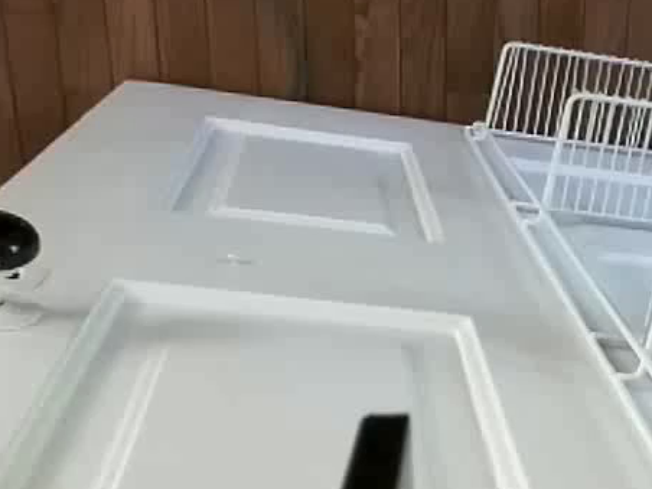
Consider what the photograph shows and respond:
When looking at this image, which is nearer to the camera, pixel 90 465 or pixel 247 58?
pixel 90 465

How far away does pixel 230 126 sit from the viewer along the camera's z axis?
111.6 cm

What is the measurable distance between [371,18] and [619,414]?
0.828 metres

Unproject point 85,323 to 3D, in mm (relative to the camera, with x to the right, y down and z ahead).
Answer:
(-122, 42, 575)

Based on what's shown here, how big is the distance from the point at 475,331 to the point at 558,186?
1.223ft

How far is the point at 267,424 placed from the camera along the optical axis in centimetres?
51.3

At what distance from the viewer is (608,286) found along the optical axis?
73.3 centimetres

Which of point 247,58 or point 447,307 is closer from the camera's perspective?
point 447,307

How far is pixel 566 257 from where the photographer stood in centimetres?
78.4

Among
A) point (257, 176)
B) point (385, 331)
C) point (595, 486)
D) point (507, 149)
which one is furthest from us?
point (507, 149)

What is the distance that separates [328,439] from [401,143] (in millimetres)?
663

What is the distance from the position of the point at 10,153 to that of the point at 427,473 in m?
0.989

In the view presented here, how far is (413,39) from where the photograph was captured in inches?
50.83

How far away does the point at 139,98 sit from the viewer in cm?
122.9

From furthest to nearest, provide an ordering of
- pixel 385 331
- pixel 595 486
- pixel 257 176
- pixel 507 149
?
pixel 507 149
pixel 257 176
pixel 385 331
pixel 595 486

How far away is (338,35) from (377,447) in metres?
1.178

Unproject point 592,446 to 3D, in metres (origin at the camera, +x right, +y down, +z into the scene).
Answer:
(0.131, 0.100, 0.504)

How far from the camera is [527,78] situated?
1287 millimetres

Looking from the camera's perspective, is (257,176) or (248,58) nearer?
(257,176)

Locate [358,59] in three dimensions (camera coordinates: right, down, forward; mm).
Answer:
(43, -220, 1299)

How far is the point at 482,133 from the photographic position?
3.976ft

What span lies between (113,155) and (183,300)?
0.365 meters

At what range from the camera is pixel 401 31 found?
1.287 metres
